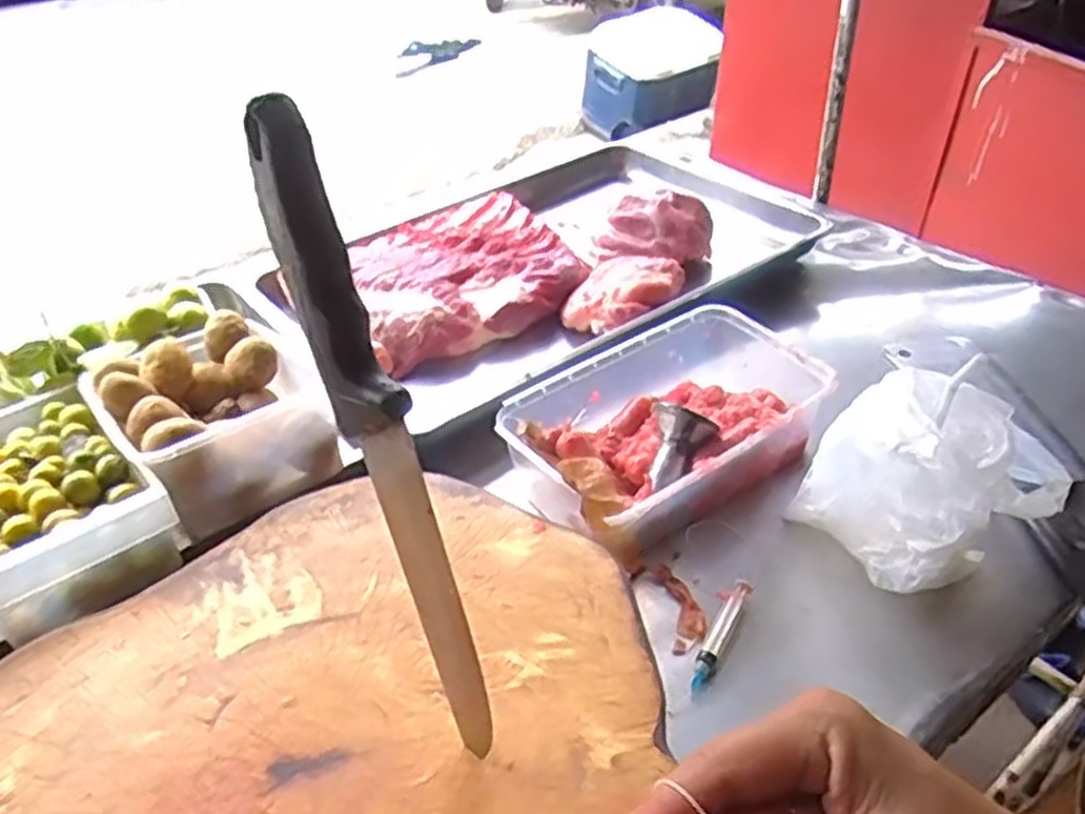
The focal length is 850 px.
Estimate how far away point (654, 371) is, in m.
0.67
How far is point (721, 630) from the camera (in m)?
0.57
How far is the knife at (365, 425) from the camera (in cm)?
36.3
